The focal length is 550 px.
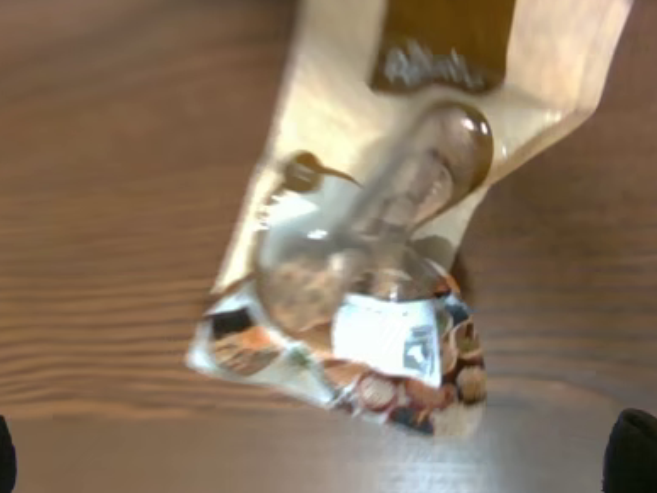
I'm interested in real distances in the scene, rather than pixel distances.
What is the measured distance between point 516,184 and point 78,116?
256 millimetres

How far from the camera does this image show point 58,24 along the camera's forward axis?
0.328 metres

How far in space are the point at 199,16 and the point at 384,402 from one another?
0.234 metres

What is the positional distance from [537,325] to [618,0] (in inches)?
5.86

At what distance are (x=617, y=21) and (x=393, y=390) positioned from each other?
0.177 metres

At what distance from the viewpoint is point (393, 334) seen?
0.244 meters

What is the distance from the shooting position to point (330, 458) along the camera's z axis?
30.7 centimetres

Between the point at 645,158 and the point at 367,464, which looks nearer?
the point at 645,158

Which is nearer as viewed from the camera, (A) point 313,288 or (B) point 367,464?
(A) point 313,288

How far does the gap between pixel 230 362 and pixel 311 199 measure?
99mm

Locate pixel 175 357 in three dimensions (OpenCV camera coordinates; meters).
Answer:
(-0.091, 0.066, 0.320)

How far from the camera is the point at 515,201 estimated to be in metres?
0.288

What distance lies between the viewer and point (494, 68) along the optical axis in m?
0.261

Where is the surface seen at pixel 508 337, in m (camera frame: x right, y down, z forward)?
(0.091, 0.046, 0.290)

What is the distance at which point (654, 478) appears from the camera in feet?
0.277

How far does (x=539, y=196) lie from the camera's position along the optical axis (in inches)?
11.26

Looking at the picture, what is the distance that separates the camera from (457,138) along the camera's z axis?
0.872 ft

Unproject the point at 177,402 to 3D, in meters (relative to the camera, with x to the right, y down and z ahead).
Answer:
(-0.091, 0.093, 0.321)

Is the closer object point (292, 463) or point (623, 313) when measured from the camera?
point (623, 313)

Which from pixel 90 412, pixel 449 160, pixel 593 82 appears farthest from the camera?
pixel 90 412

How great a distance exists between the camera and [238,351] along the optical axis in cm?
29.2

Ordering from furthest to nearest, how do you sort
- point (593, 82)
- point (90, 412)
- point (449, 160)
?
point (90, 412)
point (449, 160)
point (593, 82)

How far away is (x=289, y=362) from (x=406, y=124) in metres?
0.136
